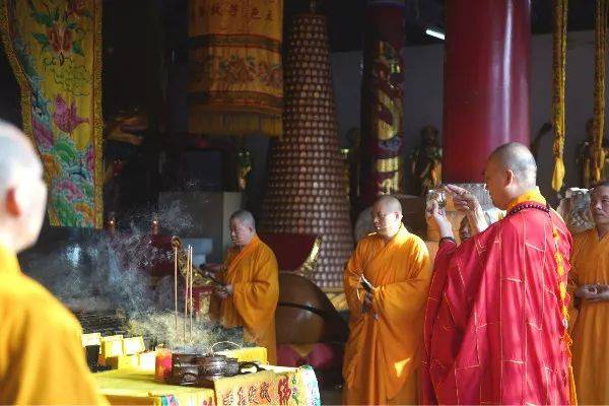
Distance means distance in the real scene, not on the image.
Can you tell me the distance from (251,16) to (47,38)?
1.56 m

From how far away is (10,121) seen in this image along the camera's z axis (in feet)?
23.7

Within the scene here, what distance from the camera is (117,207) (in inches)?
411

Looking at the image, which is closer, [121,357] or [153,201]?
[121,357]

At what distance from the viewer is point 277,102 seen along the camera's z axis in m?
7.14

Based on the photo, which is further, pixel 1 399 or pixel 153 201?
pixel 153 201

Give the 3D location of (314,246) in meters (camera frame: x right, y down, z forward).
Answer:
(0.08, 0.34, 7.96)

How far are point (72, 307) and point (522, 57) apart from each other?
3.02m

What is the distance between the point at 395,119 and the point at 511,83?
430cm

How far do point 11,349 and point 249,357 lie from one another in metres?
2.93

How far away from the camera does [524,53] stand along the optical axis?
6066 mm

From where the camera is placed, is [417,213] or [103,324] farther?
[417,213]

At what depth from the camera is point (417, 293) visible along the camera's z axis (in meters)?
5.79

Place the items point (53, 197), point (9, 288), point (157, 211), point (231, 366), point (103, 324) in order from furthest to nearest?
1. point (157, 211)
2. point (53, 197)
3. point (103, 324)
4. point (231, 366)
5. point (9, 288)

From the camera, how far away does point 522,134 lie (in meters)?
6.07

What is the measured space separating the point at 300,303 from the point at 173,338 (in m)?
2.45

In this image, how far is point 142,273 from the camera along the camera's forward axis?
278 inches

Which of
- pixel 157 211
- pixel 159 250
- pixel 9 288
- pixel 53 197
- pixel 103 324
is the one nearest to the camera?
pixel 9 288

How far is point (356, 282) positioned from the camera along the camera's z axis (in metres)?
6.04

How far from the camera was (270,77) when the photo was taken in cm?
700

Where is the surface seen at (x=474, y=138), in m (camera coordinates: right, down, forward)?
(1.03, -0.39, 6.02)

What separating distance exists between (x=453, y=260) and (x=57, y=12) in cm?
299

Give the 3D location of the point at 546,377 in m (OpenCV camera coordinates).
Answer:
(0.94, 0.67, 3.86)
